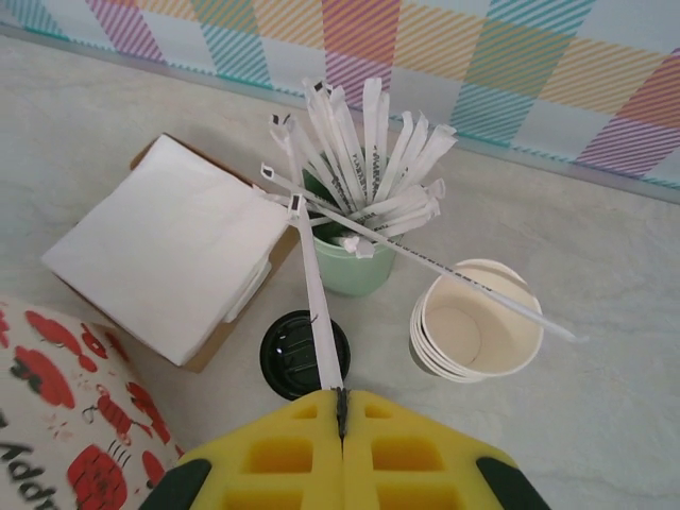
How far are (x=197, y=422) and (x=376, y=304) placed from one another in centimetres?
23.7

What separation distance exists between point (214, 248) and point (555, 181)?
0.435 m

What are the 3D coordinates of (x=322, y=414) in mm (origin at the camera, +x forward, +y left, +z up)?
(78, 2, -30)

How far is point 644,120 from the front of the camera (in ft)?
1.532

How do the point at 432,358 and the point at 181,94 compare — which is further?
the point at 181,94

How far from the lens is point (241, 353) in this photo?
473mm

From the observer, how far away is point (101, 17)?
0.590 meters

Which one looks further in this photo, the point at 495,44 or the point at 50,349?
the point at 495,44

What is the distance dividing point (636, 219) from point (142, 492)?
23.72 inches

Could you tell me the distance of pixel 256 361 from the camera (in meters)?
0.470

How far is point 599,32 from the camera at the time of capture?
394 millimetres

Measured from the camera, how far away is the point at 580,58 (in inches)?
16.71

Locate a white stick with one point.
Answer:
(317, 288)

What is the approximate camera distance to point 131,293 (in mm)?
438

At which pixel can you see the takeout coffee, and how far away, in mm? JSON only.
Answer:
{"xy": [304, 354], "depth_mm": 429}

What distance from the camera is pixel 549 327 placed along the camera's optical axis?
0.275 metres

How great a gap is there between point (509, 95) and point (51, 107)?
0.629 m

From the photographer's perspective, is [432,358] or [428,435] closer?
[428,435]

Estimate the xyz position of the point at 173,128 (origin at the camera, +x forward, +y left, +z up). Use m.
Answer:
(0.582, 0.226, 0.180)
